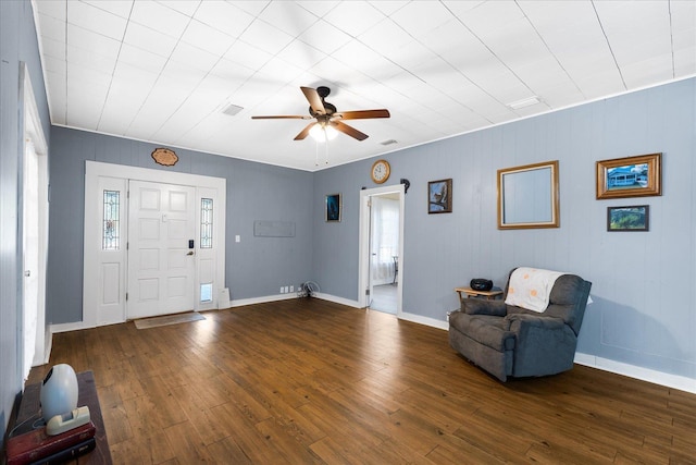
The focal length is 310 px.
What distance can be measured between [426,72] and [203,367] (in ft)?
11.5

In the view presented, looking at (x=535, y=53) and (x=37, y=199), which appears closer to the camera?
(x=535, y=53)

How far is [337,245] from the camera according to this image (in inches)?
250

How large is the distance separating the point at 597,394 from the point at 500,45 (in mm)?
2992

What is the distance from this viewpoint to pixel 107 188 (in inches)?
181

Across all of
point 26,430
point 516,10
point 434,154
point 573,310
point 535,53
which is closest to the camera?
point 26,430

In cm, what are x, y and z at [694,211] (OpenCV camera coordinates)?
(306, -18, 277)

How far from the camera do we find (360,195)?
5895mm

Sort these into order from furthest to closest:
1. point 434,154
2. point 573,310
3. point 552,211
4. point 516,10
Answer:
point 434,154
point 552,211
point 573,310
point 516,10

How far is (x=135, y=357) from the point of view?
3363 millimetres

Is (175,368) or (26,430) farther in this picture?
(175,368)

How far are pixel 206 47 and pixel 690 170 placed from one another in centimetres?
426

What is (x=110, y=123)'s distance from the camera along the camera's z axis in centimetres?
412

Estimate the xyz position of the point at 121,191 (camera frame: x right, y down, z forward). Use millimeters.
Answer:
(-3393, -618, 4691)

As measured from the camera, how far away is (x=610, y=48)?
2.40m

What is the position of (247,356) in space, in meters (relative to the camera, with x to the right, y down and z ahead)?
(-1.10, 1.36, 3.44)

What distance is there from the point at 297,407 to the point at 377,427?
0.65 m

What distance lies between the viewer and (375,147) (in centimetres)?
514

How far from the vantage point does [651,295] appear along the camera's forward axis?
116 inches

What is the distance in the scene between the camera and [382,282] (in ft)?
28.2

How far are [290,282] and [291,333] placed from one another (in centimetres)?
239

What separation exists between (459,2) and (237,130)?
3242mm

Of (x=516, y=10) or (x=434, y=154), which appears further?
(x=434, y=154)
